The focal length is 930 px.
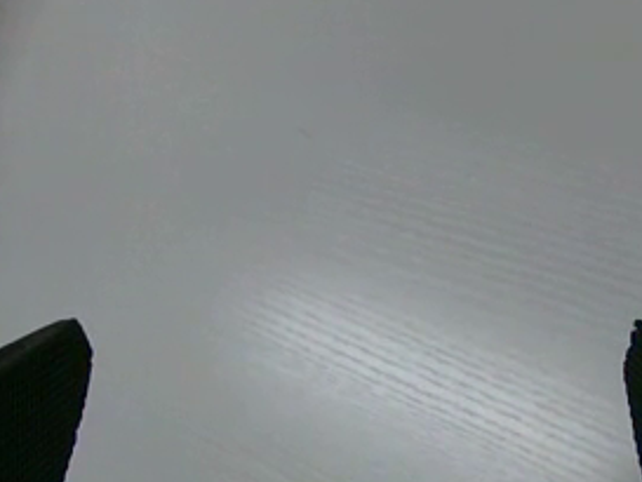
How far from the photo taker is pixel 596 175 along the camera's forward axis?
41.3 centimetres

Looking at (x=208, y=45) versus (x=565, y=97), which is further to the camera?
(x=208, y=45)

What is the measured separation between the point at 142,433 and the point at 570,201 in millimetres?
245

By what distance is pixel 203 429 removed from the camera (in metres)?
0.467

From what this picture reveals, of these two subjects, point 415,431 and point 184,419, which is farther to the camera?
point 184,419

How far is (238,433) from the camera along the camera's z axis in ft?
1.503

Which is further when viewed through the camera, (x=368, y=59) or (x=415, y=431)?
(x=368, y=59)

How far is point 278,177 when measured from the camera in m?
0.485

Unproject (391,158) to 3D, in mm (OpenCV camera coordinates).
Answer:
(36, -41, 460)

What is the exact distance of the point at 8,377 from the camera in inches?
4.86

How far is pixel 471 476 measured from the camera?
0.404 m

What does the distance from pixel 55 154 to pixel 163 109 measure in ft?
0.251

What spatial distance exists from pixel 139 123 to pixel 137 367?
140mm

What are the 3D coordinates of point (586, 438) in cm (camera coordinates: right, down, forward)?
(11.3, 8.4, 38.6)

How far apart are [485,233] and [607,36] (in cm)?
11.1

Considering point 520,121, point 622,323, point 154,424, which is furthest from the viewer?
point 154,424

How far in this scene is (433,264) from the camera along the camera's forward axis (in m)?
0.436

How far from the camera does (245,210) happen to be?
48.9cm

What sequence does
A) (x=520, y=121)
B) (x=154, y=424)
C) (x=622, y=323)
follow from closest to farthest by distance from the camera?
1. (x=622, y=323)
2. (x=520, y=121)
3. (x=154, y=424)

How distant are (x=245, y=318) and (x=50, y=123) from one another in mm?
189

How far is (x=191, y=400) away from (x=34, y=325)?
115 millimetres

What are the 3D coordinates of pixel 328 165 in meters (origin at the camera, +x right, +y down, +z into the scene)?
(0.004, -0.039, 0.474)

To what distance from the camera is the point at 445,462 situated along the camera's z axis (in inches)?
16.16
